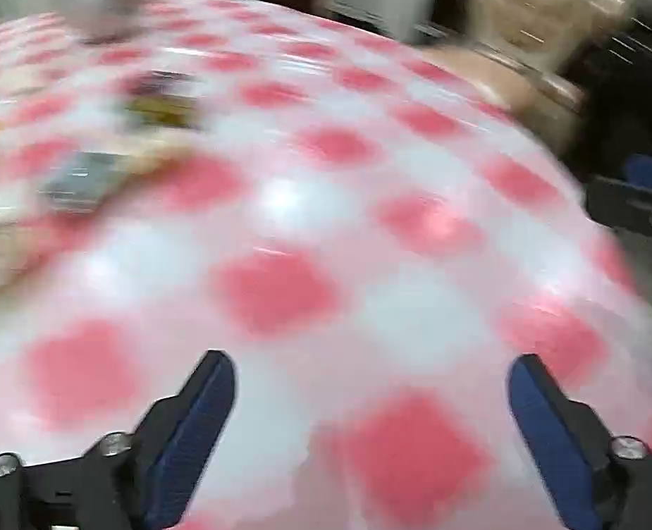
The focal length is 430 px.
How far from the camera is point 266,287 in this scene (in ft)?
0.774

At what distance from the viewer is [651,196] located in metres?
0.157

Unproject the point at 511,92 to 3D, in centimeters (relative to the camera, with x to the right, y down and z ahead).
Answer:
(64.3, -60.3, 133.4)

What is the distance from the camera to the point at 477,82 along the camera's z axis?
4.321ft

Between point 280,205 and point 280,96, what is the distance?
18.1 centimetres

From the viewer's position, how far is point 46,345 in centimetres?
19.2

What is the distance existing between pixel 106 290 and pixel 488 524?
22.4 cm

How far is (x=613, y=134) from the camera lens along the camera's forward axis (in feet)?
5.107

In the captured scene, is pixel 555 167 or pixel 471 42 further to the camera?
pixel 471 42

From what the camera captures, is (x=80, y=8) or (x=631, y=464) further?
(x=80, y=8)

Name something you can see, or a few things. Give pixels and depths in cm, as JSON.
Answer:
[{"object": "red-and-white checked table", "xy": [392, 192], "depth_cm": 30.8}]

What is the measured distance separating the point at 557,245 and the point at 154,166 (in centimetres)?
29.9

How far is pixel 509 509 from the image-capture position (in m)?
0.155

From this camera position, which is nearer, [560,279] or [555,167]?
[560,279]

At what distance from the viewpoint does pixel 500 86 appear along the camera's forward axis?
1.337m

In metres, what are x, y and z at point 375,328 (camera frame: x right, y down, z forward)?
(0.025, 0.033, 0.222)

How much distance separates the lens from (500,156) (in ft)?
1.204

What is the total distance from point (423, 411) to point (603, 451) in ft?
0.410
